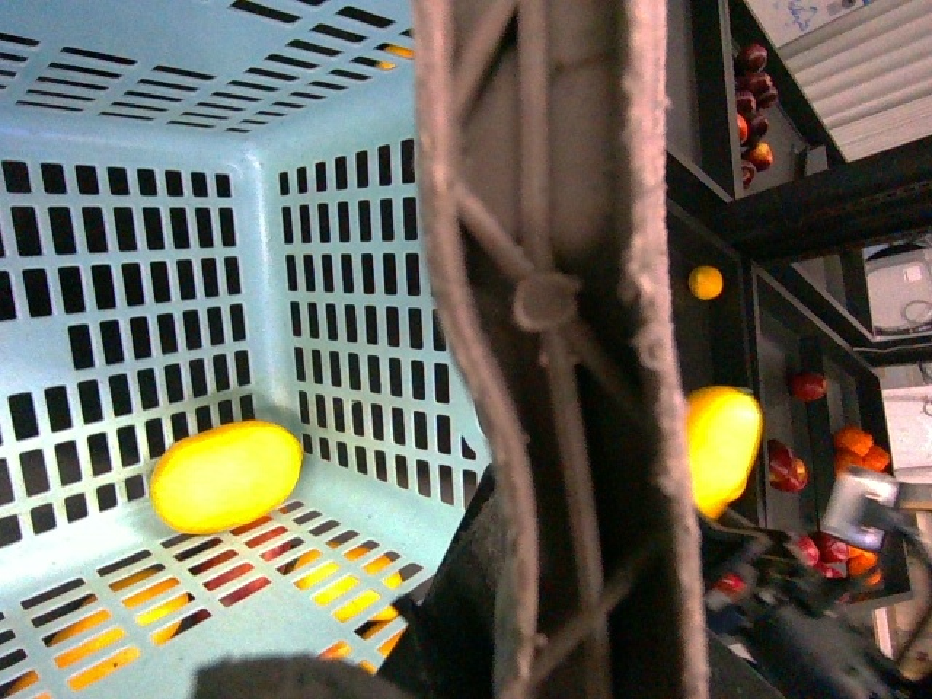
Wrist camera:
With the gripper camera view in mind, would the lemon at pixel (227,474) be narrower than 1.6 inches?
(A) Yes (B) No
B
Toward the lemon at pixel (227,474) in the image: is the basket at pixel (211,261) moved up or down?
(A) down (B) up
A
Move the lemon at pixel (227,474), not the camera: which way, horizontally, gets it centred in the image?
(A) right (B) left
A
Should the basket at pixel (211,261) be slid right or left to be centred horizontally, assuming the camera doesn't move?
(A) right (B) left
A
